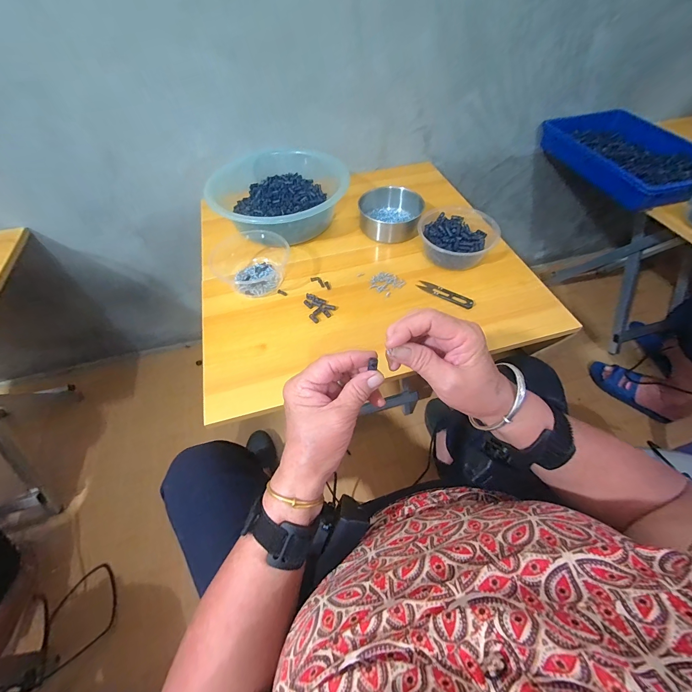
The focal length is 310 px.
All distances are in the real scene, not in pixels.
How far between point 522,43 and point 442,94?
0.543 ft

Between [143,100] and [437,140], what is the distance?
2.030 ft

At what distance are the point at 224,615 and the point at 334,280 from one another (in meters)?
0.467

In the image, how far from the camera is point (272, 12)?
0.541 metres

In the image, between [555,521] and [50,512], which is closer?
[555,521]

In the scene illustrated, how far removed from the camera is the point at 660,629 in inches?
5.74

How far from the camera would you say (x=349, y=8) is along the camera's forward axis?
546 millimetres

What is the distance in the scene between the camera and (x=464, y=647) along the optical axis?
16.1cm

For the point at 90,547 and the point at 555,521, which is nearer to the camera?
the point at 555,521

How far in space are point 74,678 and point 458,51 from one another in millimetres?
1436

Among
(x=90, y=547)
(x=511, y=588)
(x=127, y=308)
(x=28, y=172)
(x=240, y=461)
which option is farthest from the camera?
(x=127, y=308)

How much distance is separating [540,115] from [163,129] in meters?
0.846

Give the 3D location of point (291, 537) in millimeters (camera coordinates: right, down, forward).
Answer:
(-42, 146, 239)

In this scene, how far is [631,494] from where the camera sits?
0.828ft

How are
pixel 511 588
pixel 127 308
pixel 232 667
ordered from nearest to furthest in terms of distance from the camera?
pixel 511 588
pixel 232 667
pixel 127 308

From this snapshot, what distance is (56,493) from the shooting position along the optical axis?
882 mm

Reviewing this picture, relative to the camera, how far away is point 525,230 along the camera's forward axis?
102.7 centimetres

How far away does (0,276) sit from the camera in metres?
0.614

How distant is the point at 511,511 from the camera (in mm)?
244

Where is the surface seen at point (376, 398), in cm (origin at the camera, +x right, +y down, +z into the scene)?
(2.7, 4.7, 27.5)

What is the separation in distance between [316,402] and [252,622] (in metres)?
0.162

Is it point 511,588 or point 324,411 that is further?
point 324,411

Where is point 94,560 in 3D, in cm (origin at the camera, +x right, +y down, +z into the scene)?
(-60.0, 51.2, 74.3)
